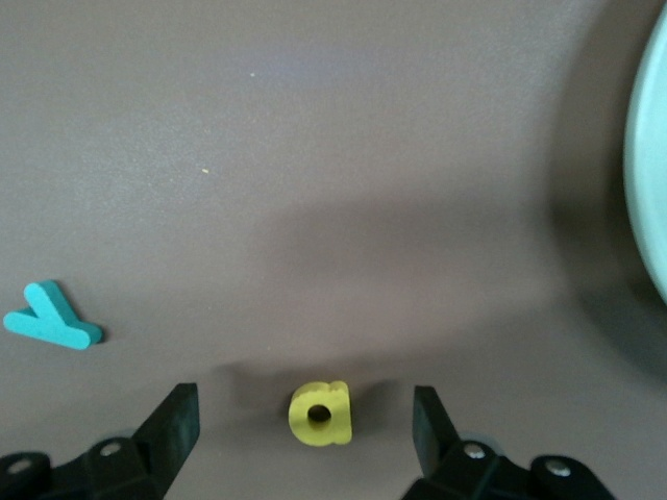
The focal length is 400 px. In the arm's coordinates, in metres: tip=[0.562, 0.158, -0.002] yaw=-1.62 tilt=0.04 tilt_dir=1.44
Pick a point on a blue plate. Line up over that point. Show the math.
Blue plate: pixel (647, 119)
Where the gripper would land: (309, 398)
Error right in the picture ≈ 0.109 m
Error up in the picture ≈ 0.104 m
Picture right, in the arm's axes = (cos(yaw), sin(yaw)) = (cos(-1.62), sin(-1.62)) = (-0.049, -0.999)
Picture up, in the arm's axes = (-sin(yaw), cos(yaw)) = (0.999, -0.049)
Move = error right · picture right + error up · picture up = 0.109 · (-0.049, -0.999) + 0.104 · (0.999, -0.049) = (0.099, -0.114) m
Target = tip + move = (0.562, 0.158) + (0.099, -0.114) = (0.661, 0.044) m
Length of the move = √(0.099² + (-0.114)²) = 0.151 m
Already lined up (within 0.02 m)? 0.151 ≥ 0.02, so no
